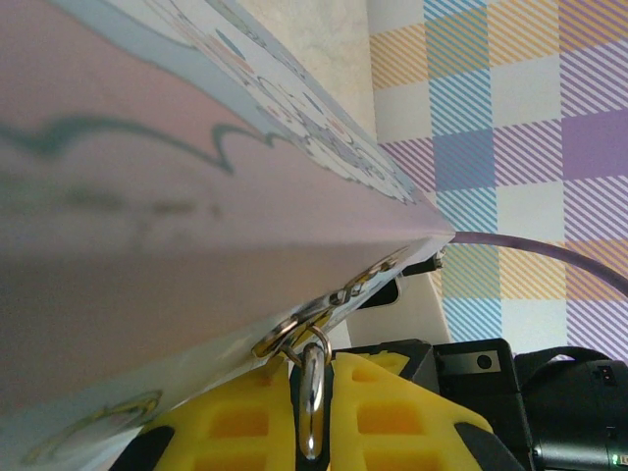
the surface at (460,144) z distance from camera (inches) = 23.5
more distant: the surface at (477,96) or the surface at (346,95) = surface at (477,96)
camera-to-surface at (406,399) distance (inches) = 2.8
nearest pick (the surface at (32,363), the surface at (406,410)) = surface at (32,363)
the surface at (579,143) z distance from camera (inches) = 21.1
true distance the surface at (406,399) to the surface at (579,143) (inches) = 24.1
